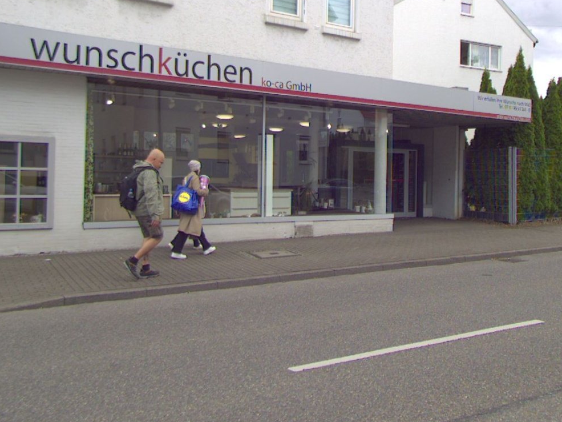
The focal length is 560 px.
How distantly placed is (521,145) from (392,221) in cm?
471

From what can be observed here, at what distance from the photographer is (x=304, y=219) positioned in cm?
1227

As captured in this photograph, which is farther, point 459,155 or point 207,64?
point 459,155

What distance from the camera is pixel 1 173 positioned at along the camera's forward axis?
33.4 feet

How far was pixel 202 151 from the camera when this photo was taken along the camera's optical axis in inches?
799

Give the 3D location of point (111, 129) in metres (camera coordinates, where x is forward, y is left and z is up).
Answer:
(13.78, 4.13, 1.92)

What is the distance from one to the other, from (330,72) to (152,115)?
5.98 m

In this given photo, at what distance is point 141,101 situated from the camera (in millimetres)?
15381

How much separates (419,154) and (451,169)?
117 centimetres

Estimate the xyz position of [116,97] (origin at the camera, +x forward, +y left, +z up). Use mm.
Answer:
(13755, 4025, 2681)

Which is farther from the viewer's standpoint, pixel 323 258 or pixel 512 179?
pixel 512 179

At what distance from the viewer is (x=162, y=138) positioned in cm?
1581

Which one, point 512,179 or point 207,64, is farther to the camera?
point 512,179

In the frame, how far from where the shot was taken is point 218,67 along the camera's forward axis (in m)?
10.5

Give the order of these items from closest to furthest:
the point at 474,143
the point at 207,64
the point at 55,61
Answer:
the point at 55,61 → the point at 207,64 → the point at 474,143

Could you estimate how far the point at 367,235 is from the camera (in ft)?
39.3

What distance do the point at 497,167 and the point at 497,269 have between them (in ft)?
26.2

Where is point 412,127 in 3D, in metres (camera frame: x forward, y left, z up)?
(19.02, -4.55, 2.76)

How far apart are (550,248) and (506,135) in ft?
18.2

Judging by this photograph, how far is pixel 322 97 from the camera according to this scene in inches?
482

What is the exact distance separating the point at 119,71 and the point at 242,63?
2340 mm

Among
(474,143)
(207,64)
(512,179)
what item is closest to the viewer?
(207,64)

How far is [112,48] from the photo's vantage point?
9453 millimetres
